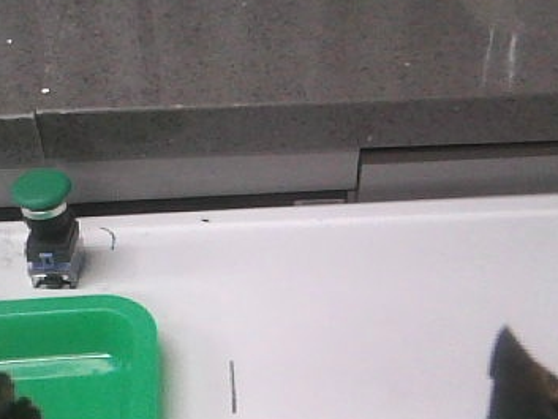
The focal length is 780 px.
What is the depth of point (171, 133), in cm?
54.2
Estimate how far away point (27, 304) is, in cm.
47.3
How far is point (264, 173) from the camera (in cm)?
58.2
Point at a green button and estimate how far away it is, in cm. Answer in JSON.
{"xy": [41, 188], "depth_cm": 49.4}
